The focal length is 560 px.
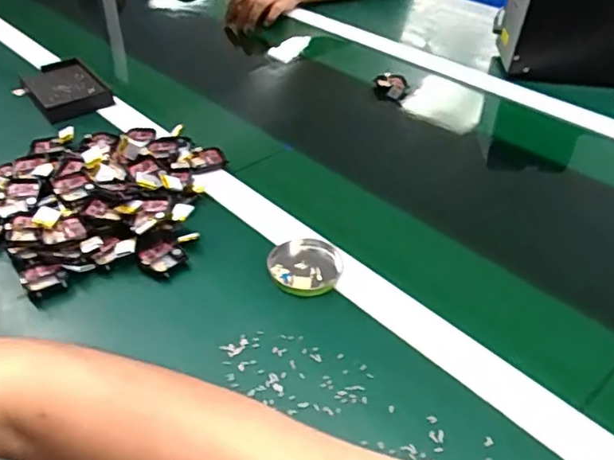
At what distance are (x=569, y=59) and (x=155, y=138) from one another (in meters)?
0.577

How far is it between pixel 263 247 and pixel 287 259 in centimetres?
2.6

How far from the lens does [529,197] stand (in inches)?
37.57

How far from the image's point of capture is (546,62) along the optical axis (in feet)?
2.644

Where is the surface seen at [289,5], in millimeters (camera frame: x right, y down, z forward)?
(-30, -383, 957)

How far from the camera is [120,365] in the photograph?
284mm

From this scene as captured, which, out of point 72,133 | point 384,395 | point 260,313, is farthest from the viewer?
point 72,133

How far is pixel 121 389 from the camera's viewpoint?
267mm

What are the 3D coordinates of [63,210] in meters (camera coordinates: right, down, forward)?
(-0.231, -0.018, 0.519)

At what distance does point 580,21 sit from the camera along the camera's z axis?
77.2cm

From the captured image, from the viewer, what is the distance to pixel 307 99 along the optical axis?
865 millimetres

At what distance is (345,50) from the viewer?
35.13 inches

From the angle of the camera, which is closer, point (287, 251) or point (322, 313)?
point (322, 313)

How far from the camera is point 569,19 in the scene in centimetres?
77.0

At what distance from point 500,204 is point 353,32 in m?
0.381

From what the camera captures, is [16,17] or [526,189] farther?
[16,17]

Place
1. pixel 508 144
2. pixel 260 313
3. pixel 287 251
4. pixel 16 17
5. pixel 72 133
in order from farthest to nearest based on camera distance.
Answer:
pixel 16 17 > pixel 508 144 > pixel 72 133 > pixel 287 251 > pixel 260 313

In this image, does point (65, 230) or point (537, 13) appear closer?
point (65, 230)

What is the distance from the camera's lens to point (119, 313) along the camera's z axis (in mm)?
468

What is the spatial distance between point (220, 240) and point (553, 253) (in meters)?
0.736

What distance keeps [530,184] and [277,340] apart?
2.111 feet

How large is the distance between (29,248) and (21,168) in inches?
4.76

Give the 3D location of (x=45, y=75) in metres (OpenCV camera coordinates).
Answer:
(-0.354, -0.210, 0.741)
